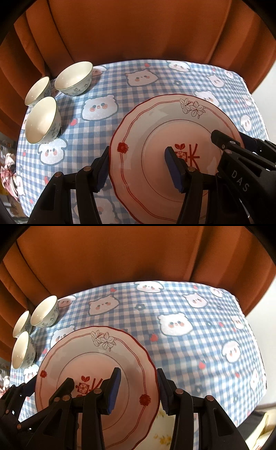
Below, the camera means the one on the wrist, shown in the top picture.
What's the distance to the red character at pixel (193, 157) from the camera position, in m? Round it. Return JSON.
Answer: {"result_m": 0.12}
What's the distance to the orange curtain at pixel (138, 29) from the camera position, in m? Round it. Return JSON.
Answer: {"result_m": 0.26}
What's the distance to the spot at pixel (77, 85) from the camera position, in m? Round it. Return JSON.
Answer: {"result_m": 0.22}
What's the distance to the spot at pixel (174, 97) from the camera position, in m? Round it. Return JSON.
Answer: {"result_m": 0.14}
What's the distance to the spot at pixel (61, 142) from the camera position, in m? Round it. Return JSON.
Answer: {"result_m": 0.22}
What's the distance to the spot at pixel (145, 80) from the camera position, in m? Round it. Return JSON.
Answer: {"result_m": 0.32}
